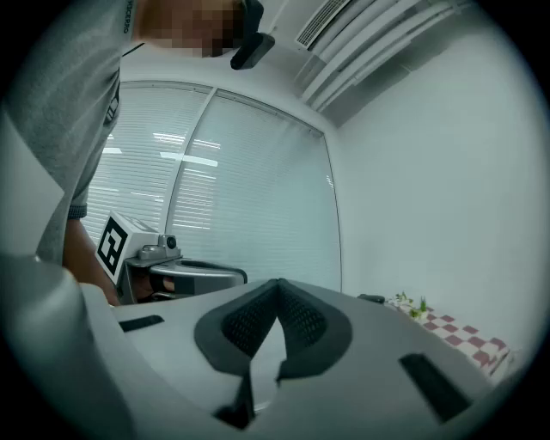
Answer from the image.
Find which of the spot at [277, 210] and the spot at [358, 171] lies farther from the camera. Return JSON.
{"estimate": "spot at [358, 171]"}

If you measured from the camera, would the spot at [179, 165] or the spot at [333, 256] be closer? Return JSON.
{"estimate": "spot at [179, 165]"}

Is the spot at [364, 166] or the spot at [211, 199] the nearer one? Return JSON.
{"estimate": "spot at [211, 199]"}

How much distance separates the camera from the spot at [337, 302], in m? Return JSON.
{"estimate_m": 0.065}

